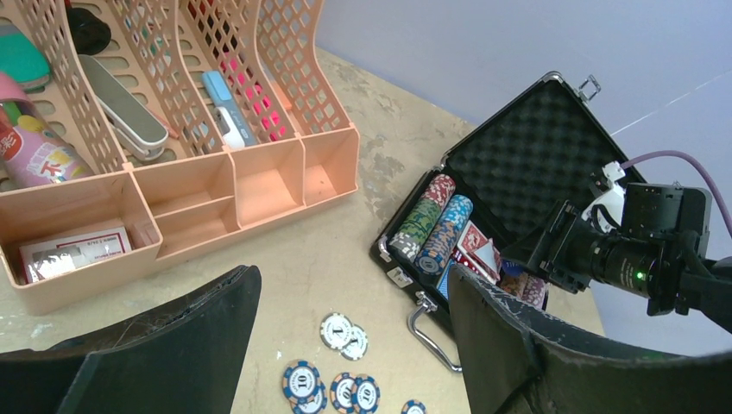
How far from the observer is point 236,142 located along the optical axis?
0.404 metres

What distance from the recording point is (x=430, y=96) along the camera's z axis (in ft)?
2.381

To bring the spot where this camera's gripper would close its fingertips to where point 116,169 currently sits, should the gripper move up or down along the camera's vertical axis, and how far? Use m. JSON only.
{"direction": "up", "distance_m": 0.059}

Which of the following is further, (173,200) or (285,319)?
(285,319)

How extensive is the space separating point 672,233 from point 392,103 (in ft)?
1.467

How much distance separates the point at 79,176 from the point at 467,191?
1.630ft

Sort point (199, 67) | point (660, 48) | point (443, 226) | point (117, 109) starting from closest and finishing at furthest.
point (117, 109) → point (199, 67) → point (443, 226) → point (660, 48)

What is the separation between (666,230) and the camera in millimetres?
360

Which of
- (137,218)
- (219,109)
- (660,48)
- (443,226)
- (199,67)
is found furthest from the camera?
(660,48)

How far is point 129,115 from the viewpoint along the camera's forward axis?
13.40 inches

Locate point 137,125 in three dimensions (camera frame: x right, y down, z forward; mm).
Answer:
(-217, -79, 341)

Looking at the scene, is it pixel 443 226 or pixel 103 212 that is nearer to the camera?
pixel 103 212

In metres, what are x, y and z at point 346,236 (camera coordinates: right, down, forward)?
(-0.032, 0.034, 0.480)

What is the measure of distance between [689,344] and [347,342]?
652 millimetres

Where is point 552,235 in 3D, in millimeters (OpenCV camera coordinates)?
(232, 33, 475)

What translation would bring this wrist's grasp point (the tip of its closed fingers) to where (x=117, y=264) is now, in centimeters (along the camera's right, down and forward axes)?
(-17.5, 1.4, 11.6)

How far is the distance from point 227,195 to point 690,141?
0.872 m

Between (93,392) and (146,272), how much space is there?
0.989 feet

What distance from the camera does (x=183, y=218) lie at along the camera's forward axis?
1.085ft

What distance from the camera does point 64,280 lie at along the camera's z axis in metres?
0.242

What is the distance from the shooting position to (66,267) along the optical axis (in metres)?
0.287

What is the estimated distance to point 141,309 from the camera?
321 millimetres

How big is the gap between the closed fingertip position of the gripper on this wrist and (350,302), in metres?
0.306

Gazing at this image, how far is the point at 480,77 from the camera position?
2.263 feet

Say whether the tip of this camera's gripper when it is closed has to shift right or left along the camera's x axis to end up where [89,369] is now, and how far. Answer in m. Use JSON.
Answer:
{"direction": "left", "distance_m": 0.038}

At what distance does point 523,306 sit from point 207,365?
0.285ft

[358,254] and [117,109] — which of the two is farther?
[358,254]
